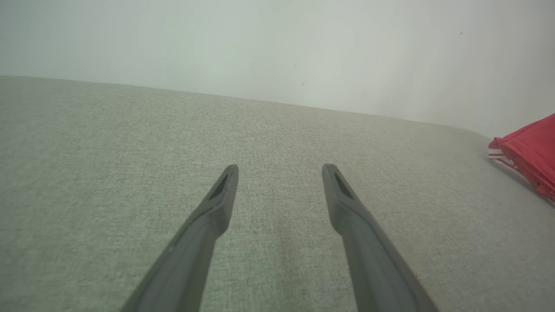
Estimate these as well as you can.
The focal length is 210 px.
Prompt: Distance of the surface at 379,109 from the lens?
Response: 57.9 cm.

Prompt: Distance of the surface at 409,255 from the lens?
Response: 14.4 cm.

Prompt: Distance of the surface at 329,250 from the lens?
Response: 13.3 cm.

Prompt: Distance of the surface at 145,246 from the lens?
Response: 11.0 cm.

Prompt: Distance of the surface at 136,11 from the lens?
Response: 34.9 cm.

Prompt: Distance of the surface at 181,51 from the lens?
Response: 39.9 cm.

